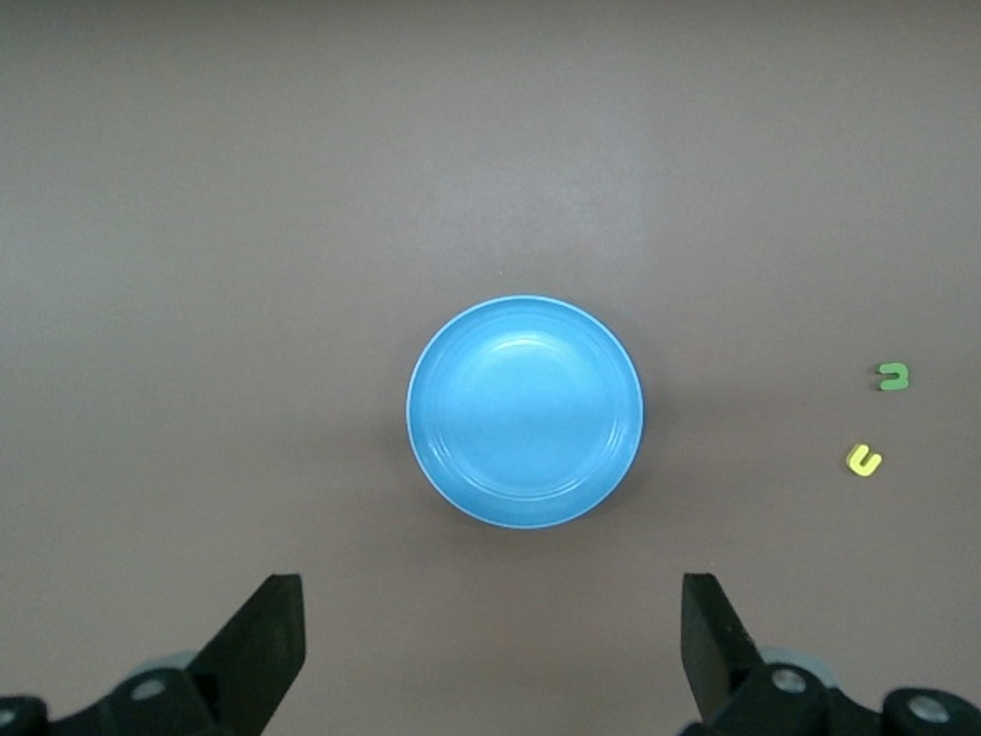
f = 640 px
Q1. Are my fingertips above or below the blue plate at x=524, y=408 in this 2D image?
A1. In the 2D image, the fingertips are below the blue plate at x=524, y=408.

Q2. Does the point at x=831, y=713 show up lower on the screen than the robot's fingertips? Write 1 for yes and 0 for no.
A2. 1.

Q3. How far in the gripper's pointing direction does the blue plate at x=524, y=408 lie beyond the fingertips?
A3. 15.4 inches ahead.

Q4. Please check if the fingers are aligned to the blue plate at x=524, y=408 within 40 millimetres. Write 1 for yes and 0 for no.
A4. 1

